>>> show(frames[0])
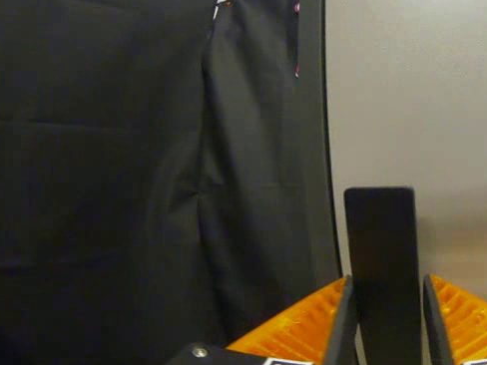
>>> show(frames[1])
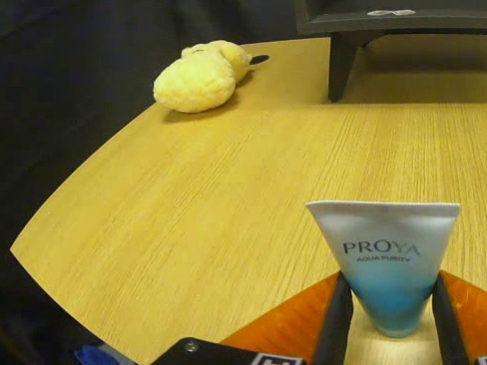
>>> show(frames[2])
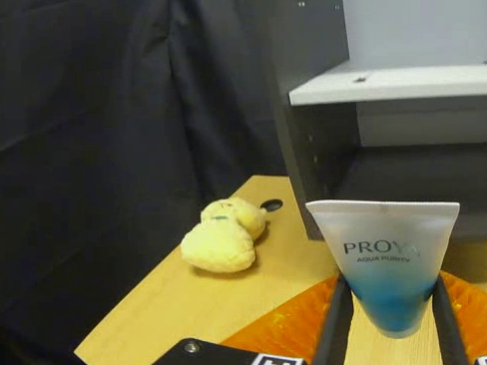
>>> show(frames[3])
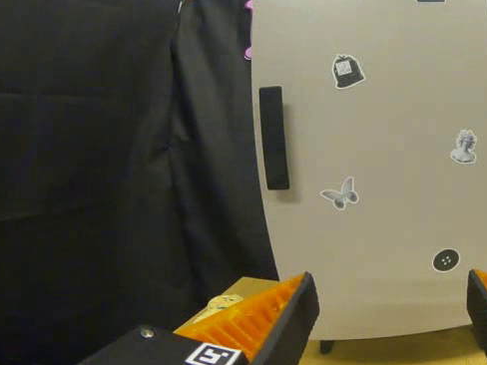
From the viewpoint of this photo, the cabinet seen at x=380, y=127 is 39.3 centimetres away.
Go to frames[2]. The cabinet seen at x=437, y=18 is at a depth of 40.6 centimetres.
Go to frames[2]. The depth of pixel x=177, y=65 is 104.4 centimetres.
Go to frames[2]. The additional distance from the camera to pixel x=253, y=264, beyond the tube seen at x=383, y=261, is 44.5 centimetres.
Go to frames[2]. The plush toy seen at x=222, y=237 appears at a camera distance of 52.0 centimetres.
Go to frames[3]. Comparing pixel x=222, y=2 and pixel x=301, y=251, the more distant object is pixel x=222, y=2.
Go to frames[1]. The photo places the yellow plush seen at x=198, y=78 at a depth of 44.8 centimetres.
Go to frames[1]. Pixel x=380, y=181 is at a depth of 25.6 centimetres.
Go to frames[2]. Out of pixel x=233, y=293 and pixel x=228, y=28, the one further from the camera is pixel x=228, y=28.
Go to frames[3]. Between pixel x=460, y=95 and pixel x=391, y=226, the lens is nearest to pixel x=460, y=95.
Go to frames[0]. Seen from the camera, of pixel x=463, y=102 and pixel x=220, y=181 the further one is pixel x=220, y=181.
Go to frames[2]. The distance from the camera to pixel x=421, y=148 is 50.1 centimetres.
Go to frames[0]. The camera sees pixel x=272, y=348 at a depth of 9.4 centimetres.
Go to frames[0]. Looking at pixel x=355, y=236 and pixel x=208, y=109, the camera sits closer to pixel x=355, y=236.
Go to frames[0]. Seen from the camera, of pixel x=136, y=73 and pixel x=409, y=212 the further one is pixel x=136, y=73.
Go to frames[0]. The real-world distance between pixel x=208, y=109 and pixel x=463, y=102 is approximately 105.6 centimetres.
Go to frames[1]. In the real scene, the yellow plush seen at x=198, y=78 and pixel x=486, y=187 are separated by 39.4 centimetres, point to point.
